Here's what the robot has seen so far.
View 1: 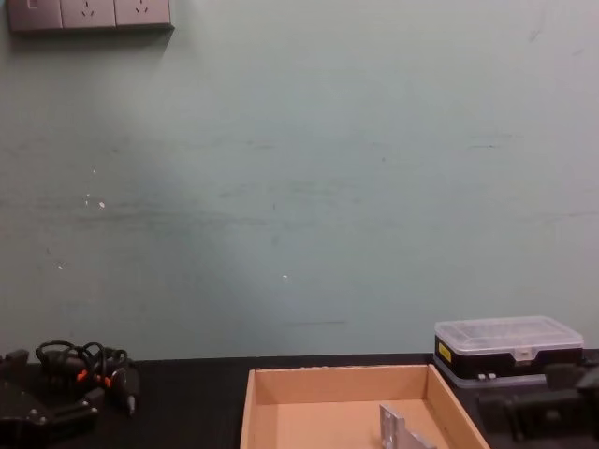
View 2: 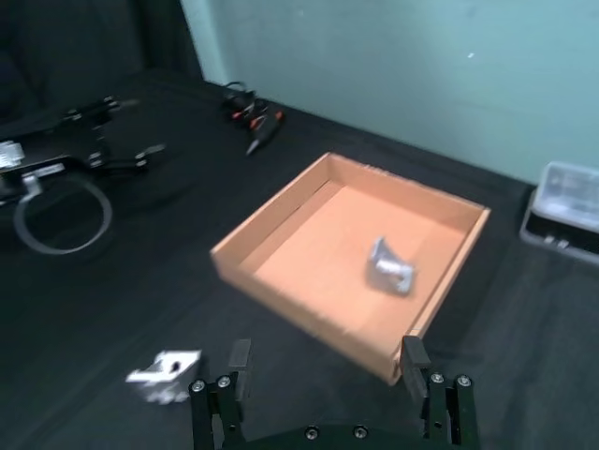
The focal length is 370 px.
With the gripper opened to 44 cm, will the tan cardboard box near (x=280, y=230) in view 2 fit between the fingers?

yes

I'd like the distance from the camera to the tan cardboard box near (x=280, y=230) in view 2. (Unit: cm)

43 cm

